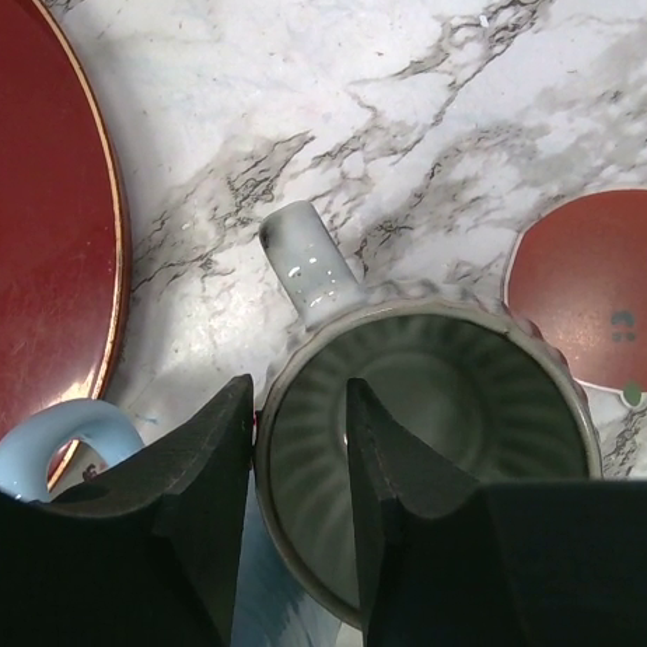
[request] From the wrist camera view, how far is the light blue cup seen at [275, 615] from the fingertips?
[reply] Measured at the fingertips, my distance to the light blue cup seen at [275, 615] is 6.7 cm.
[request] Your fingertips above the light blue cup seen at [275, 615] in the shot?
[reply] Yes.
